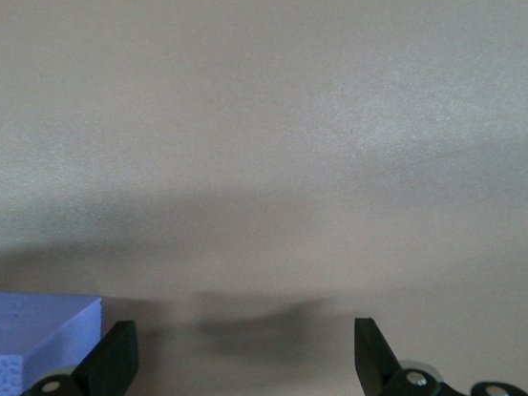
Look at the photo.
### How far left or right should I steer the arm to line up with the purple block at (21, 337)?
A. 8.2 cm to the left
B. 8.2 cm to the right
A

